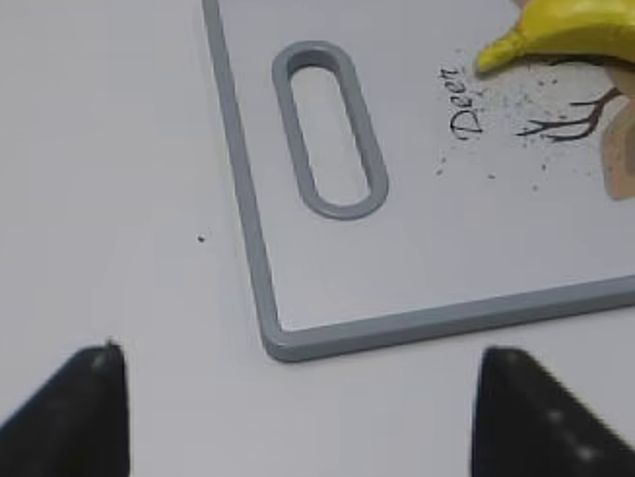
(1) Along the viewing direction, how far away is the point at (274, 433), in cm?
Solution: That's 34.8 cm.
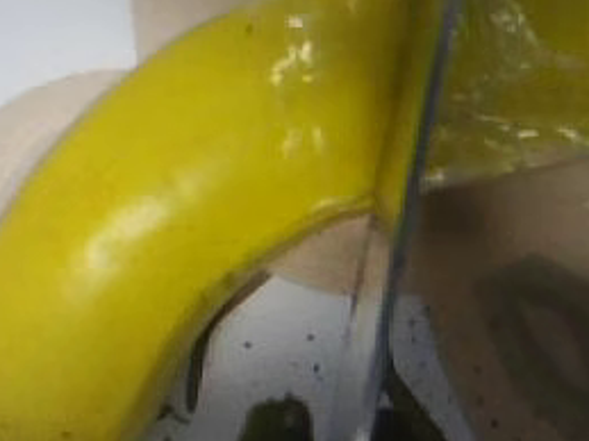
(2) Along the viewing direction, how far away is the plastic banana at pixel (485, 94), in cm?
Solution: That's 12.4 cm.
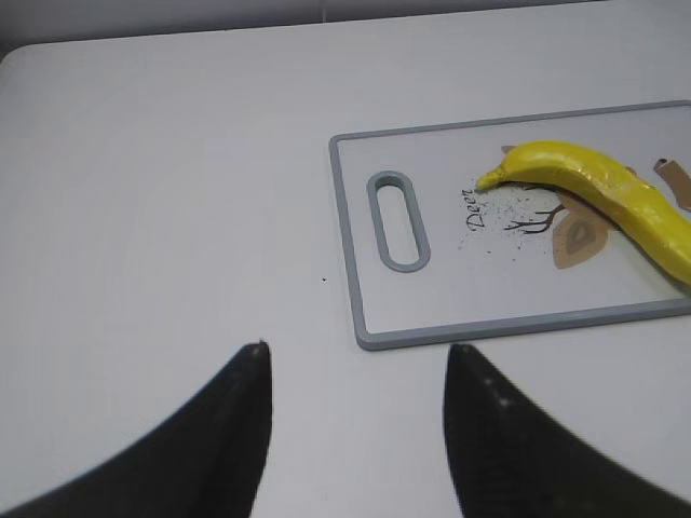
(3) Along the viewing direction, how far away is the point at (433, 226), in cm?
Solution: That's 41.3 cm.
